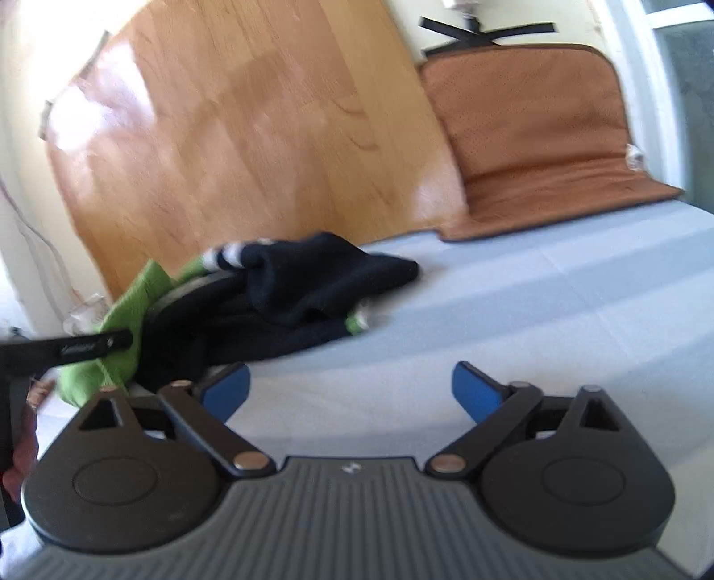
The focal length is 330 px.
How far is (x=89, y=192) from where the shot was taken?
52.3 centimetres

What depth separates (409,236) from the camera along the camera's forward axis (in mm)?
459

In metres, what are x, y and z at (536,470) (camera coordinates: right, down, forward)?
(0.034, 0.034, 0.047)

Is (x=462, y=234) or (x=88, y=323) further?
(x=88, y=323)

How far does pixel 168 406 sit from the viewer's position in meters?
0.070

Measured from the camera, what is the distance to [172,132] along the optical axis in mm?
464

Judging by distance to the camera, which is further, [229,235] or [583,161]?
[229,235]

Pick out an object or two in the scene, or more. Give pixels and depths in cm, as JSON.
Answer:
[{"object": "brown perforated mat", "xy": [536, 134], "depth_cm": 38.9}, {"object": "striped cloth", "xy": [536, 285], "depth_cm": 23.2}, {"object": "garment", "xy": [286, 294], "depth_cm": 28.0}]

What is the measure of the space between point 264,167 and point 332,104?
142 mm

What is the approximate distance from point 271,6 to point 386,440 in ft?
1.841

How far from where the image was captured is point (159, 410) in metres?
0.073

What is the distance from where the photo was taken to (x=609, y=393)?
0.123m

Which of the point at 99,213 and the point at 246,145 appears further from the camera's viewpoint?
the point at 99,213

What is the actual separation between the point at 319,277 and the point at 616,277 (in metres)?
0.251

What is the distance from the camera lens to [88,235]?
1.883ft

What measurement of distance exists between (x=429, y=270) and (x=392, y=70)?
29.1cm

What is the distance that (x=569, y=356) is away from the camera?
15.8 centimetres

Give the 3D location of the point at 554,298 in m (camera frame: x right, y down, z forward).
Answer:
(0.149, 0.009, 0.209)
